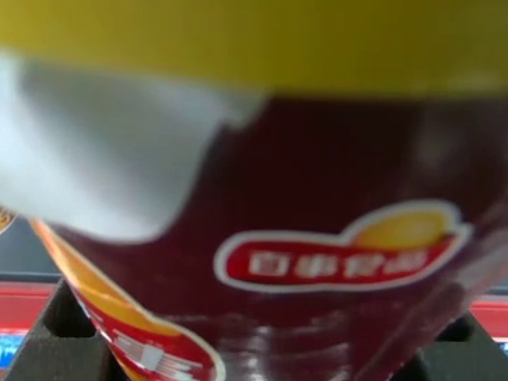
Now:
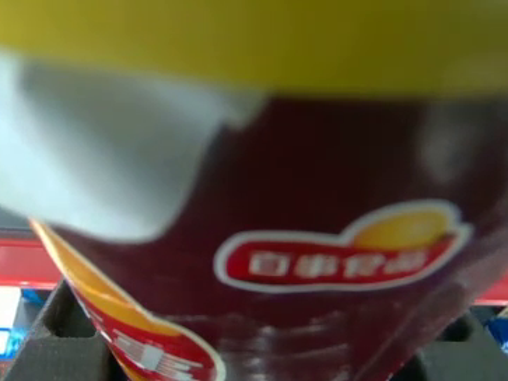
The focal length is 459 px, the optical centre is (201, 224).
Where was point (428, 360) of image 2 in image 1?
on the gripper
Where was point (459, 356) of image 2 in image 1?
on the gripper
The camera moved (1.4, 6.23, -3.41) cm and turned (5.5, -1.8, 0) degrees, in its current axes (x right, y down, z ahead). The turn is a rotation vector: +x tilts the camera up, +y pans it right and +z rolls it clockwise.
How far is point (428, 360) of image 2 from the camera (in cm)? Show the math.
In image 1: it moves with the camera, so can't triangulate
Estimated depth ≈ 7.8 cm
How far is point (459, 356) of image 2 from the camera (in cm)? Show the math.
In image 1: it moves with the camera, so can't triangulate
Estimated depth ≈ 7.9 cm
